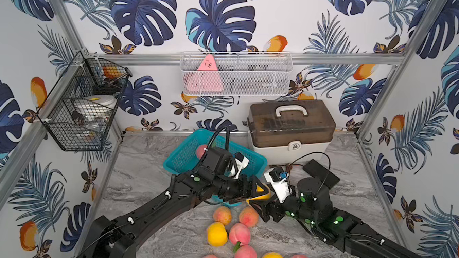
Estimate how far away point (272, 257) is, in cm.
80.6
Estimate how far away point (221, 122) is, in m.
1.235
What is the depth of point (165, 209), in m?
0.525
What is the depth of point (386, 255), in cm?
49.4
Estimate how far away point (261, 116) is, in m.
1.011
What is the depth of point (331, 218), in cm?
59.6
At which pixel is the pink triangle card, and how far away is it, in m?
(204, 84), 0.904 m
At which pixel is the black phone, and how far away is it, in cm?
(313, 167), 109.0 cm
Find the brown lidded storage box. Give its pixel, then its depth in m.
(292, 131), 0.963 m
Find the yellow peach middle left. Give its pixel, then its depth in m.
(217, 235), 0.858 m
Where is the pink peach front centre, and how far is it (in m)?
(245, 256), 0.806 m
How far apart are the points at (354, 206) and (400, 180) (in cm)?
21.6
